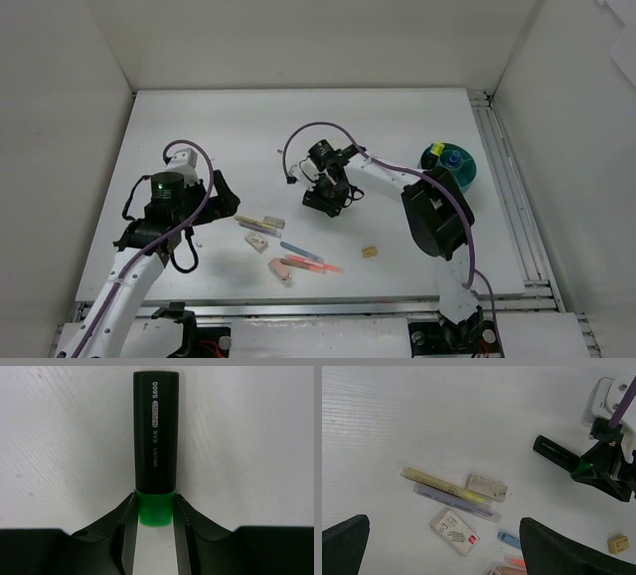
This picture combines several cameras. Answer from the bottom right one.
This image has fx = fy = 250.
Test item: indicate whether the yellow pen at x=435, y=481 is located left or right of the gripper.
left
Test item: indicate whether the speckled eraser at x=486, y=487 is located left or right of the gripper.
right
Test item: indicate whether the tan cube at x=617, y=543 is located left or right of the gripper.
right
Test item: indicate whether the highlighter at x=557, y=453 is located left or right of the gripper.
right
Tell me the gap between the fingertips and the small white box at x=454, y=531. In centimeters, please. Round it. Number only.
14
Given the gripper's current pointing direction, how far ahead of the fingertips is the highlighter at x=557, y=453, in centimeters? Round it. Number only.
18
